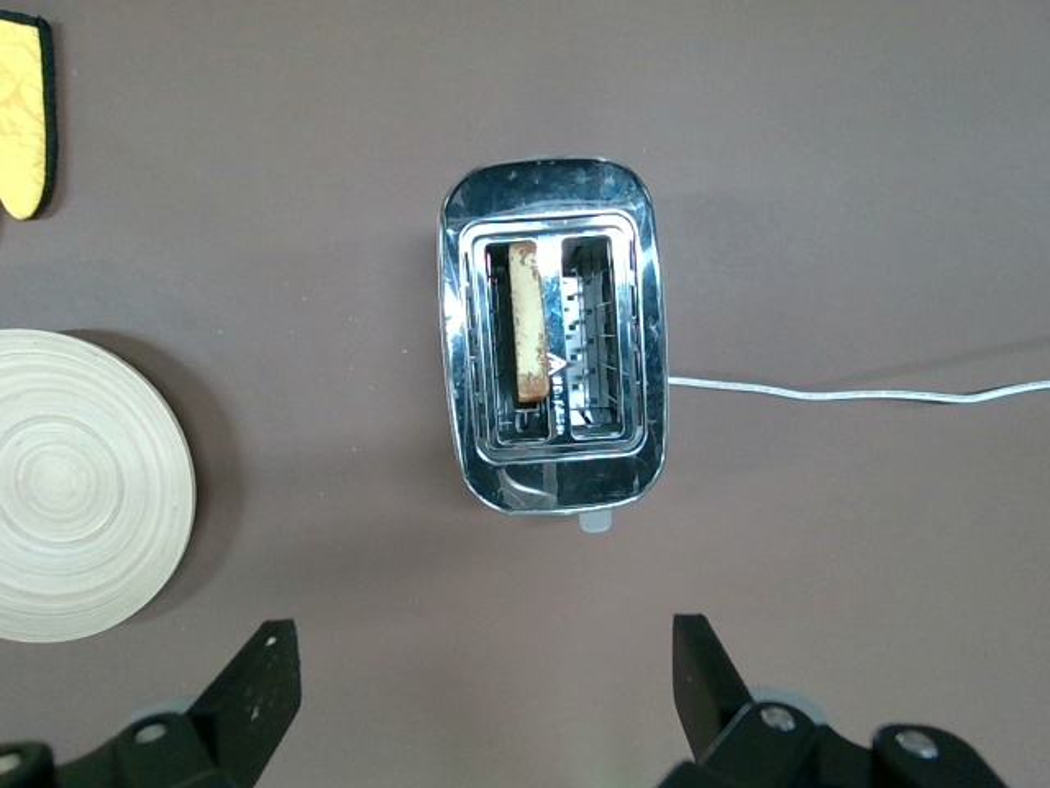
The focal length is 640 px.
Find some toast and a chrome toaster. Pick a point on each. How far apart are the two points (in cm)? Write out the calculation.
Toast: at (525, 320), depth: about 41.2 cm
Chrome toaster: at (550, 476), depth: about 45.0 cm
Gap across the image: about 10.7 cm
Depth gap = 45.0 - 41.2 = 3.8 cm
Straight-line distance = sqrt(gap across the image^2 + depth gap^2) = sqrt(10.7^2 + 3.8^2) = 11.4 cm
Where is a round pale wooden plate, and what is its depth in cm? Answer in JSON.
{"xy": [74, 483], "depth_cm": 62.1}
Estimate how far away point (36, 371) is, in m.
0.593
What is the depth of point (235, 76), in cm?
59.4
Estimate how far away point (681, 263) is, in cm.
60.9
